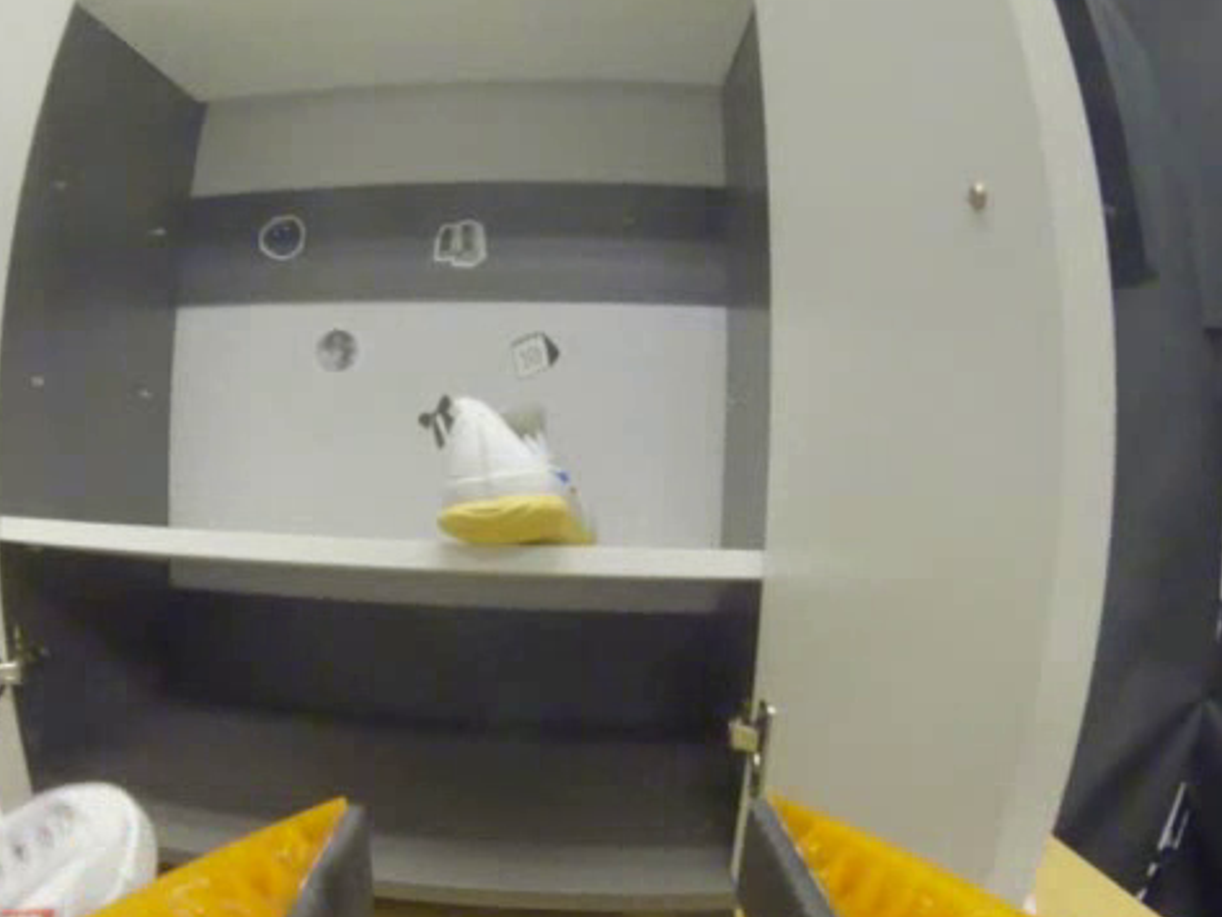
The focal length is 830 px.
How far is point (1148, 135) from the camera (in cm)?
84.4
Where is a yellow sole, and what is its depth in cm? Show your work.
Location: (523, 517)
Edge pixels: (437, 519), (577, 519)
Size in pixels = 577 - 437 = 140 px
Physical size: about 7.0 cm
Depth = focal length * physical size / size in pixels = 830 * 7.0 / 140 = 41.5 cm
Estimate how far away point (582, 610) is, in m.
0.693
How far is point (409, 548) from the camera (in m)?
0.429
